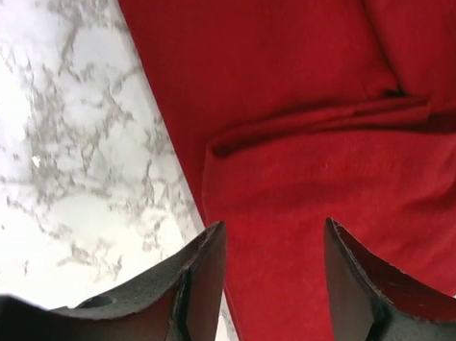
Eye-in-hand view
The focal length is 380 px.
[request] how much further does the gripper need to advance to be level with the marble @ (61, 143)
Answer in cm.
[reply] approx. 2.7 centimetres
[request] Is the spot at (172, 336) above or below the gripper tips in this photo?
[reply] below
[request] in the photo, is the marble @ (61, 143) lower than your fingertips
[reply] no
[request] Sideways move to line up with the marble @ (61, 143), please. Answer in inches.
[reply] left 3.4 inches
